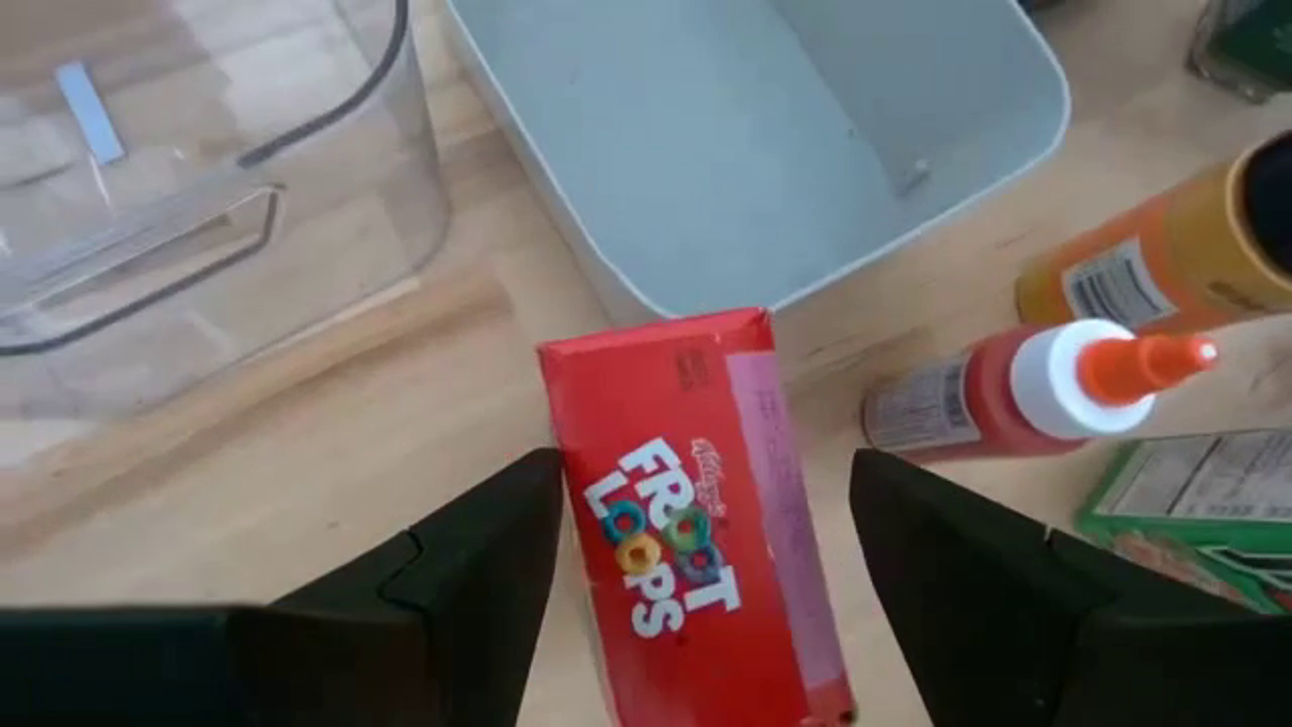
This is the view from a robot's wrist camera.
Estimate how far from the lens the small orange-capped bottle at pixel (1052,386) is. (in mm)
150 mm

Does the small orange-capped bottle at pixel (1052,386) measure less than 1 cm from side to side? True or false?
false

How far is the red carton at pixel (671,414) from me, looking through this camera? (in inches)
3.9 in

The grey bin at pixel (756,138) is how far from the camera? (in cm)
25.5 cm

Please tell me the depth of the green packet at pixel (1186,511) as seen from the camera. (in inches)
7.8 in

